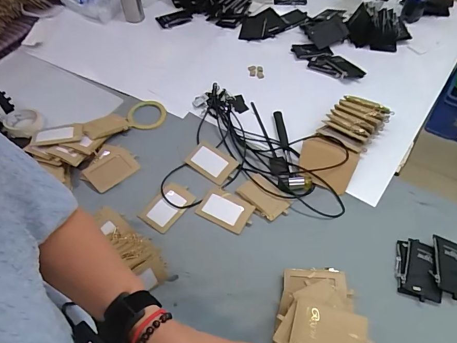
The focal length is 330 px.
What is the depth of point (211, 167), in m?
0.778
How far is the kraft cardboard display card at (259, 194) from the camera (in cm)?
73.0
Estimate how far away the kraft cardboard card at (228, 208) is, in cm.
71.4
